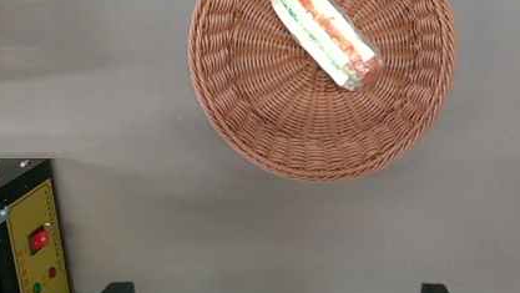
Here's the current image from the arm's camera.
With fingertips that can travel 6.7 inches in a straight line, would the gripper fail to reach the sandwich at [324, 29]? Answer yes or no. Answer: yes
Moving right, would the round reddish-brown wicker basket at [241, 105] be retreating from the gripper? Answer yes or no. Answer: no
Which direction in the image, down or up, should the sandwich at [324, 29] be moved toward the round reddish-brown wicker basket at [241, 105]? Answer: down
